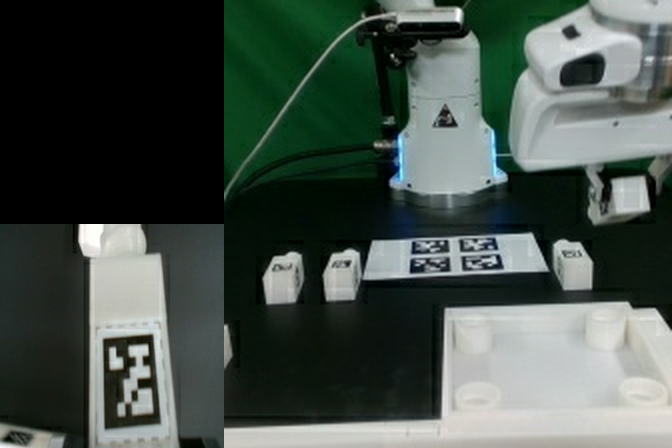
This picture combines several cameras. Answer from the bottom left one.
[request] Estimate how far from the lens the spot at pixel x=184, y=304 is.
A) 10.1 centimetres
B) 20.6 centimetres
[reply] B) 20.6 centimetres
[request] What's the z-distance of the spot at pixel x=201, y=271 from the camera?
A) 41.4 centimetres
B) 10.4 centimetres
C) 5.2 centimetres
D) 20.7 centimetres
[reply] D) 20.7 centimetres
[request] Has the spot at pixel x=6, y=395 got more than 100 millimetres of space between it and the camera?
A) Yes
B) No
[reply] A) Yes
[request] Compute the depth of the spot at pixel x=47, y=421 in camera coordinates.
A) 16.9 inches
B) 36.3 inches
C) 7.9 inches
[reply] C) 7.9 inches
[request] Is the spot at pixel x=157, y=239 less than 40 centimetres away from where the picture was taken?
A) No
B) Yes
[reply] B) Yes
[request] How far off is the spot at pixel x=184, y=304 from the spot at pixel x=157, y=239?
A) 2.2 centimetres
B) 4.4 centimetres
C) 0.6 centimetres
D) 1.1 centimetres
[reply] B) 4.4 centimetres
